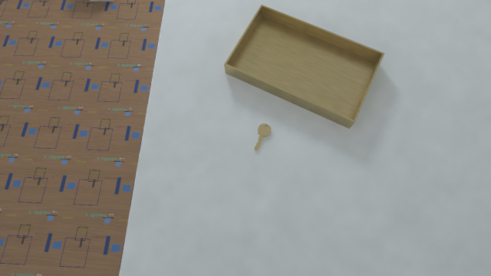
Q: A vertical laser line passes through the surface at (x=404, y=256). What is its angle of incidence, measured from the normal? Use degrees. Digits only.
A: 0
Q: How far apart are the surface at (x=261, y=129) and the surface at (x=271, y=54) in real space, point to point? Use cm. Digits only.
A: 12.8
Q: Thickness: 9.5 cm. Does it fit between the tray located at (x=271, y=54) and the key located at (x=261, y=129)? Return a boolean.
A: False
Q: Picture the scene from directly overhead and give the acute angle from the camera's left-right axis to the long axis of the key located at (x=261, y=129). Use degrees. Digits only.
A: 57
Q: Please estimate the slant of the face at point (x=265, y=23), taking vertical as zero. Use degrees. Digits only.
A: 90
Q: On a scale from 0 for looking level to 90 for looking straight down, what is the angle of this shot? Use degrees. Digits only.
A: 71
